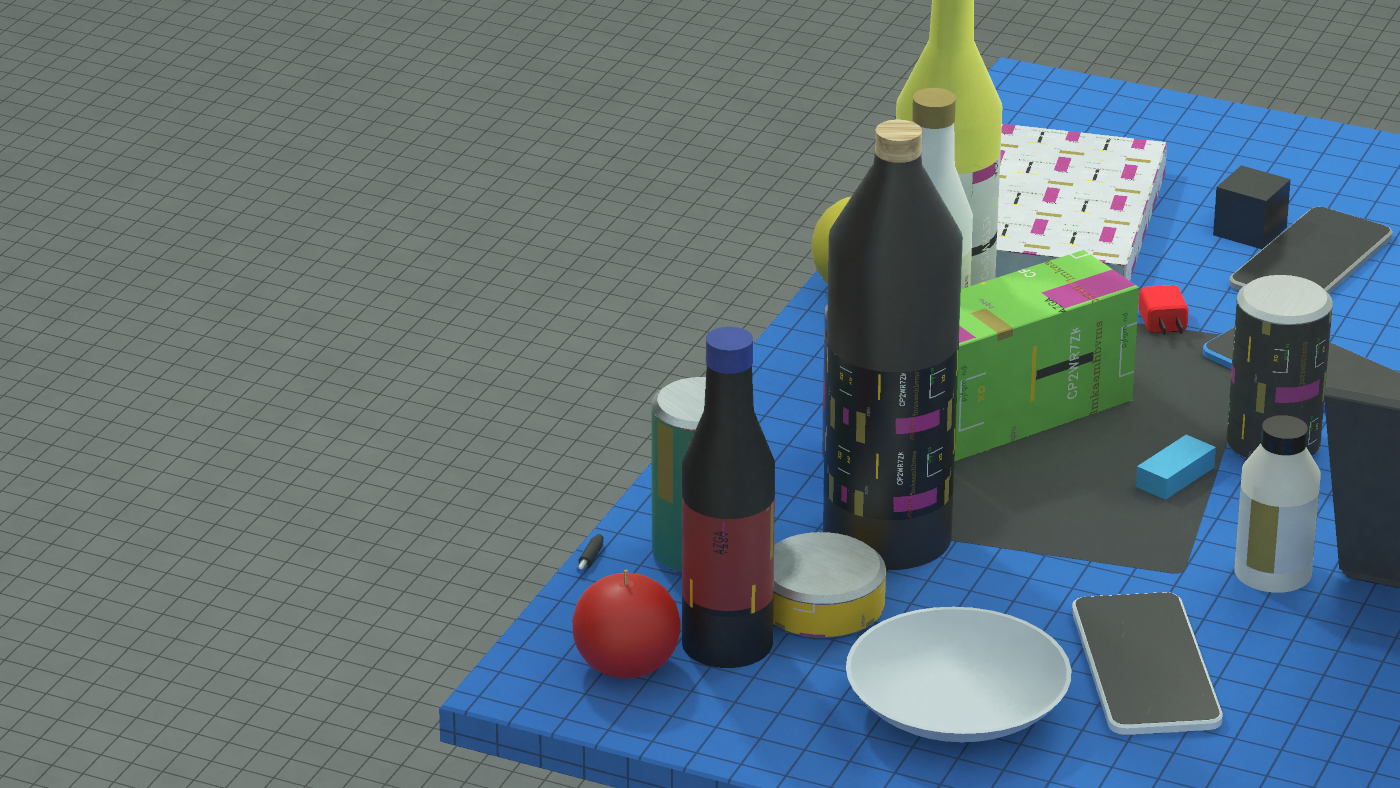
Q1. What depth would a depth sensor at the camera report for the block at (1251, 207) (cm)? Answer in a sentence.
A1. The block at (1251, 207) is at a depth of 337cm.

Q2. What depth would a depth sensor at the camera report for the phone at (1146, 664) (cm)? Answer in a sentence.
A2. The phone at (1146, 664) is at a depth of 288cm.

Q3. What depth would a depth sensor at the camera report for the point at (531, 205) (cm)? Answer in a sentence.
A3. The point at (531, 205) is at a depth of 477cm.

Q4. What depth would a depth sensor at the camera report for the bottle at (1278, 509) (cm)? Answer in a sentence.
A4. The bottle at (1278, 509) is at a depth of 294cm.

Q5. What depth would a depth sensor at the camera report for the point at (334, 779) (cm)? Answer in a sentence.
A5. The point at (334, 779) is at a depth of 386cm.

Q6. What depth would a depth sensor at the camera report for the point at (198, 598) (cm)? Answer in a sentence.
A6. The point at (198, 598) is at a depth of 411cm.

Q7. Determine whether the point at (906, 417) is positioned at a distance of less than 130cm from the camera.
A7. no

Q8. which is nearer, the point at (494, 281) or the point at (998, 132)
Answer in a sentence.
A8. In the depth comparison of the point at (494, 281) and the point at (998, 132), the closer one is the point at (998, 132).

